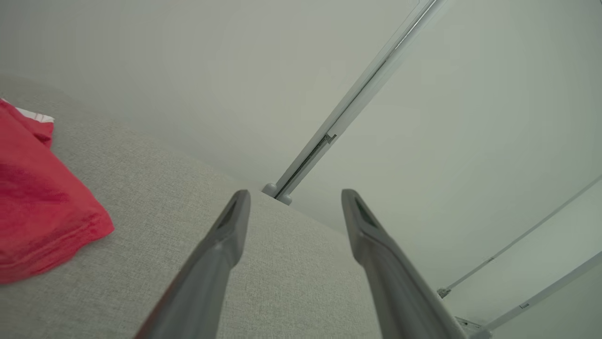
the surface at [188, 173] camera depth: 36.6 centimeters
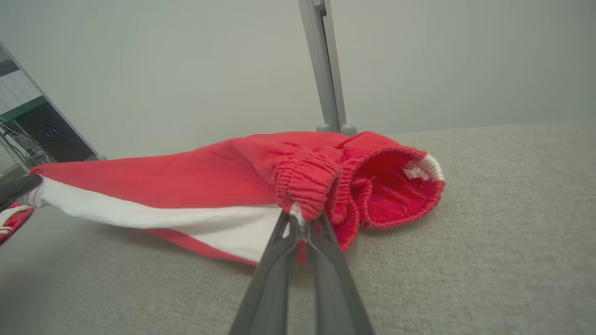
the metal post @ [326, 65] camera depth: 51.4 centimeters
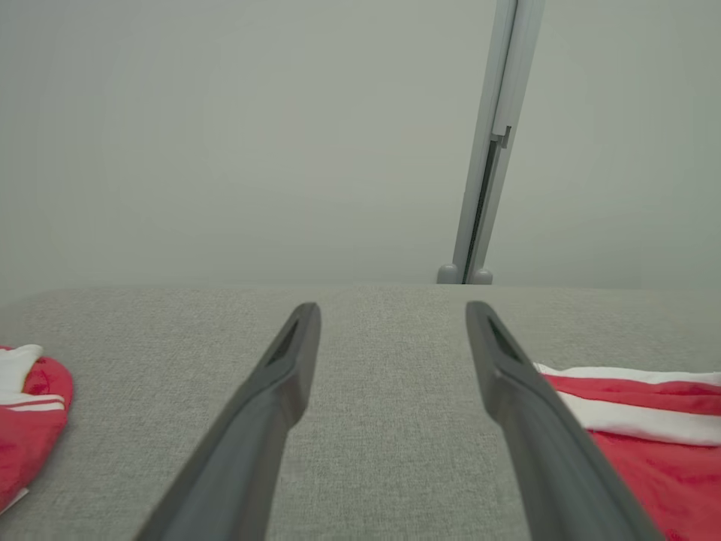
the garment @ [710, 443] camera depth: 19.0 centimeters
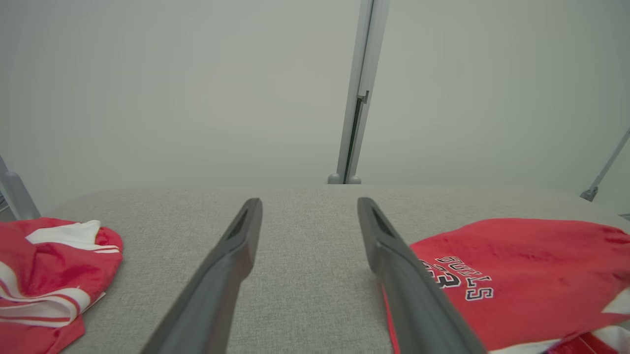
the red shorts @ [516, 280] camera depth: 21.4 centimeters
